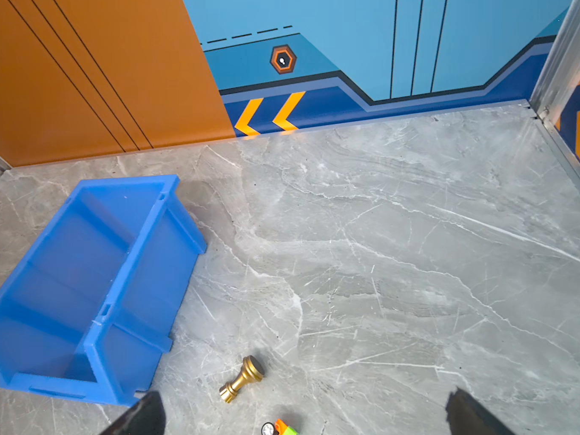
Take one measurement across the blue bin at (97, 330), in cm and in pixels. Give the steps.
Real span ≈ 19.8 cm
Opposite edges: (35, 241), (172, 344)
Apparent span = √((172 - 35)² + (344 - 241)²) = 171 px
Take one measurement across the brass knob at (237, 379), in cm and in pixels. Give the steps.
Real span ≈ 5.2 cm
Opposite edges: (220, 392), (261, 363)
Apparent span = √((261 - 220)² + (392 - 363)²) = 50 px
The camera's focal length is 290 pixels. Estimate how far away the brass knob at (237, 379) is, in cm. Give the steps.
Depth = focal length · real span / apparent span = 290 · 5.2 / 50 = 30.2 cm
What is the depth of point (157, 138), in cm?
64.3
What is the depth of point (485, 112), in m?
0.50
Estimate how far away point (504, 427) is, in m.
0.07
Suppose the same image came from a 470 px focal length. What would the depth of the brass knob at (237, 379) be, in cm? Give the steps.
Depth = focal length · real span / apparent span = 470 · 5.2 / 50 = 48.9 cm
